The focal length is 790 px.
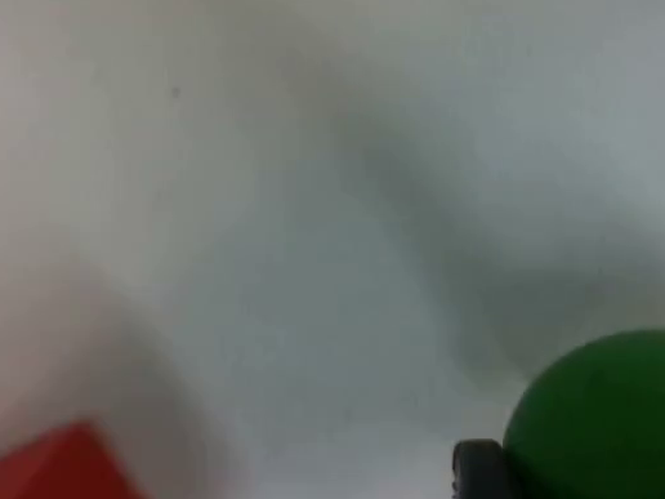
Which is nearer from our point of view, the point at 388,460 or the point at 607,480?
the point at 607,480

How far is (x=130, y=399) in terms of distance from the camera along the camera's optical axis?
0.526 ft

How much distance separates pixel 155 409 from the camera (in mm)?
161

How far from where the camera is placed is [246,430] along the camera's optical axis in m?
0.160

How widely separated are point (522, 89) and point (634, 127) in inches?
0.82

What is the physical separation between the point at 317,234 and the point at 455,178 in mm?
28

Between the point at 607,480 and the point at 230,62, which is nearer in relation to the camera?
the point at 607,480

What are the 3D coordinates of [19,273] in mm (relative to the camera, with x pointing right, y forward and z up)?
(-61, 156, -5)

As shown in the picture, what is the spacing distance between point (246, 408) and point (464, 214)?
5.8cm

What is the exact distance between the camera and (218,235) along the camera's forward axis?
0.495 feet

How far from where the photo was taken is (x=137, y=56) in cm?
14.4

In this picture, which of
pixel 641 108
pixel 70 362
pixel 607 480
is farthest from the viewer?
pixel 70 362

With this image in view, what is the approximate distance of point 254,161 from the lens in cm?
14.7

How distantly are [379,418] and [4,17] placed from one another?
102 mm

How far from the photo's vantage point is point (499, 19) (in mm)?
137

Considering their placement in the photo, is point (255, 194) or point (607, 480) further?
point (255, 194)

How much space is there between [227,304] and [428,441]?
48 mm

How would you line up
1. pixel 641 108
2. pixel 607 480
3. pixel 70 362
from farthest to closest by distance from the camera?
pixel 70 362 > pixel 641 108 > pixel 607 480

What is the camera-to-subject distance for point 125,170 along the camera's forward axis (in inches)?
5.87

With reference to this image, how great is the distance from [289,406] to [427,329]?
3.2cm

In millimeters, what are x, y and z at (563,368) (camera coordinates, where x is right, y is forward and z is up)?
(34, 115, -17)

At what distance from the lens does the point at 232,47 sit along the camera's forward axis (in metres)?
0.142

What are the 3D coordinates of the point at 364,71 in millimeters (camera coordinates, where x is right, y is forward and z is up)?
(6, 141, 31)
